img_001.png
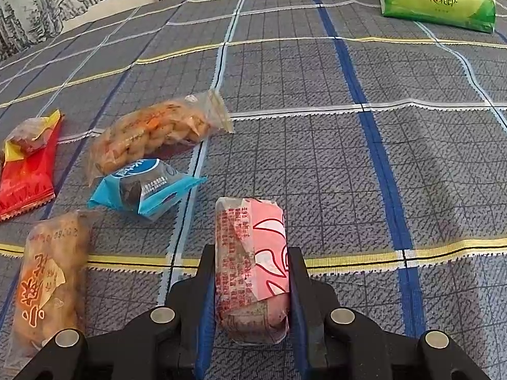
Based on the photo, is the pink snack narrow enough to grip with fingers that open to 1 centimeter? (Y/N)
N.
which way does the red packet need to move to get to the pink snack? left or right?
Right.
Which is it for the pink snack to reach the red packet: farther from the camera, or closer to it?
Farther.
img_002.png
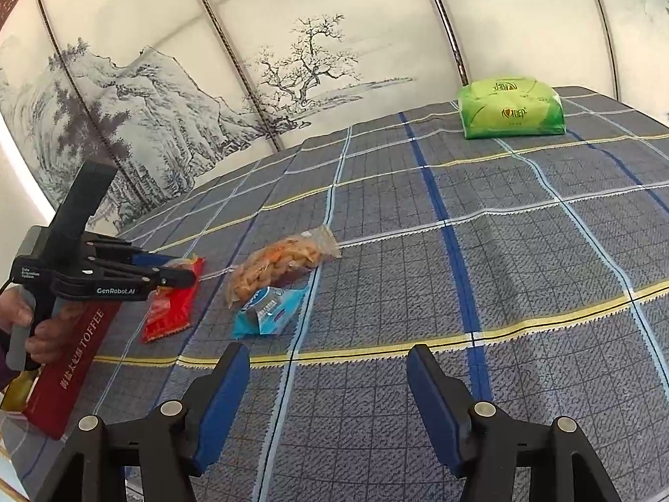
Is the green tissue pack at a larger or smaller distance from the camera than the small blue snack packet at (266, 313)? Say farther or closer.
Farther.
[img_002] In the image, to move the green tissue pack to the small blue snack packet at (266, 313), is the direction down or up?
Down.
